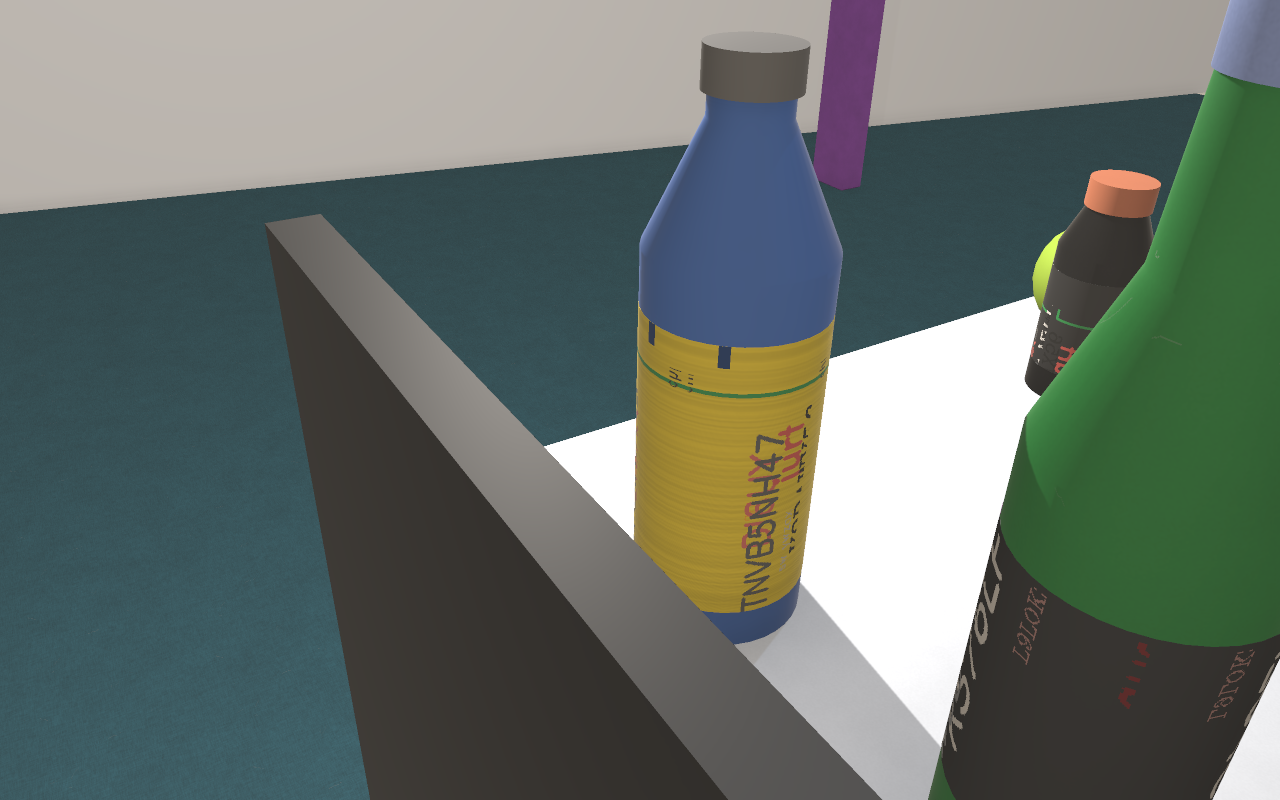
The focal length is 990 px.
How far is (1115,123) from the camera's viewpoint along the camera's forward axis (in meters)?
4.454

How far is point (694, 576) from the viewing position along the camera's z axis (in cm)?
33.1

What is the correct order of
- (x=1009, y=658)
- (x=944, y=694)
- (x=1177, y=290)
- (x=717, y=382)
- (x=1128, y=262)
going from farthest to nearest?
(x=1128, y=262)
(x=944, y=694)
(x=717, y=382)
(x=1009, y=658)
(x=1177, y=290)

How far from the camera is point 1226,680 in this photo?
19.2 centimetres

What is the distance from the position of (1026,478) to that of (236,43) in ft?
11.614

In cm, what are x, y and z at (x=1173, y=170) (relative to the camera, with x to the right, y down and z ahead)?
(208.5, -89.7, 385.3)

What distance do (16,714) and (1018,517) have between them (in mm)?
1638

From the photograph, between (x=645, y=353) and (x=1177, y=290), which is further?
(x=645, y=353)

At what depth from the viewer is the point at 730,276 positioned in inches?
10.86

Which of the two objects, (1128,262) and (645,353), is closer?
(645,353)

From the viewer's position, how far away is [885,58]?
165.37 inches

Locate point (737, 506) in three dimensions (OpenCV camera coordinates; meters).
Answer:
(0.031, 0.034, 0.315)

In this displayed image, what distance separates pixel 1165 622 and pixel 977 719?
59mm

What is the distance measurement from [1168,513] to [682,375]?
147 mm

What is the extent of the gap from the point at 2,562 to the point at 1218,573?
6.525ft

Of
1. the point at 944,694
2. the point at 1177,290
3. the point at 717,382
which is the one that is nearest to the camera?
the point at 1177,290

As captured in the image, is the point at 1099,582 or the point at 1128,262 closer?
the point at 1099,582

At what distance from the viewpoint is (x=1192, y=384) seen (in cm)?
17.4

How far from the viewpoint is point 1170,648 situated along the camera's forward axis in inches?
7.43

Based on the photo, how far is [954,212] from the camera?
11.110 feet

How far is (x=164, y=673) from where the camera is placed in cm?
151.2

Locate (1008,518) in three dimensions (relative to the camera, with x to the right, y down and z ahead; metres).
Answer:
(0.079, 0.026, 0.212)
